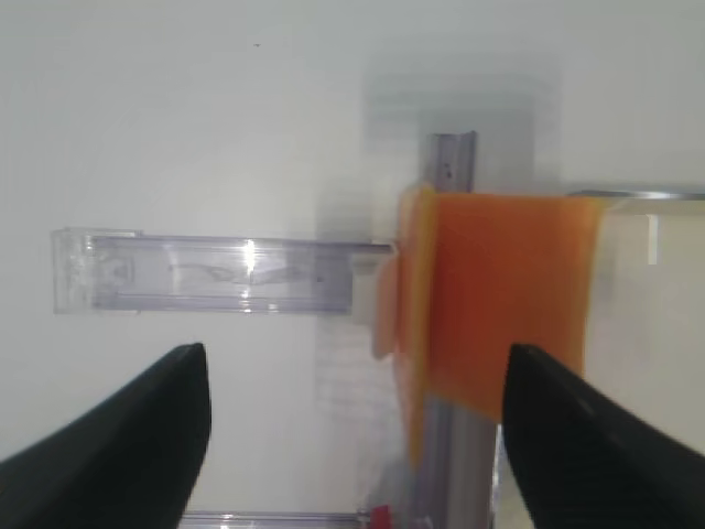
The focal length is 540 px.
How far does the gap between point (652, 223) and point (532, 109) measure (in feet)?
0.25

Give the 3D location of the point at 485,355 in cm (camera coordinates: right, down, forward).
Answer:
(4.8, 4.2, 19.8)

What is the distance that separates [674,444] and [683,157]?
20.5cm

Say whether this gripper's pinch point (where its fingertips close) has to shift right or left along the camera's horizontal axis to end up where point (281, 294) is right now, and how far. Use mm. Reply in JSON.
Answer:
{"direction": "left", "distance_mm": 35}

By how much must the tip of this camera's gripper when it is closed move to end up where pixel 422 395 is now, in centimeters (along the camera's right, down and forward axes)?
(2.0, 1.9, 4.3)

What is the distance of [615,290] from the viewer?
25.3 cm

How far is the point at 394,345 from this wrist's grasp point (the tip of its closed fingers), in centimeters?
9.2

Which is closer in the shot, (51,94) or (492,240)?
(492,240)

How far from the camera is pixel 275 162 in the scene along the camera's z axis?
0.24 metres

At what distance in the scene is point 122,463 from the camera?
79 mm

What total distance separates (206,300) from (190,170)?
6.1 cm

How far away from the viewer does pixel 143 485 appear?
87mm

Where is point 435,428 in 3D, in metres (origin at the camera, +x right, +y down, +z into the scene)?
(0.039, 0.090, 0.261)

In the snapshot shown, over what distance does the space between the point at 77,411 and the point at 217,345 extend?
75 millimetres

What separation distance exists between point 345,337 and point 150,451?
17.0 cm

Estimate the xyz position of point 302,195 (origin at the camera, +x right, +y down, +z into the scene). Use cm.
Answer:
(-2.3, -2.0, 24.6)

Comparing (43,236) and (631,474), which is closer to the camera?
(631,474)

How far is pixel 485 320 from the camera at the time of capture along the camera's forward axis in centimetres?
19.7

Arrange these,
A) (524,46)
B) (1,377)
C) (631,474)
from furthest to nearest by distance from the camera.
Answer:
(1,377) → (524,46) → (631,474)

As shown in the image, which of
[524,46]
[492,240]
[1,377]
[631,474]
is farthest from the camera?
[1,377]

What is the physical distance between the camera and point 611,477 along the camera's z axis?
75mm

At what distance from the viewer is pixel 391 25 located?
236 millimetres

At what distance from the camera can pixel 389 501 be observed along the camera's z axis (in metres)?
0.27

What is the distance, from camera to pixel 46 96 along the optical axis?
24.1 centimetres

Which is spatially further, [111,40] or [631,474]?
[111,40]

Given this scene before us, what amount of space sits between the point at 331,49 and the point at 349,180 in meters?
0.06

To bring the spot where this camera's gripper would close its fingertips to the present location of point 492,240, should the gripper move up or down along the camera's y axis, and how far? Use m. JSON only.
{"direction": "up", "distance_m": 0.028}
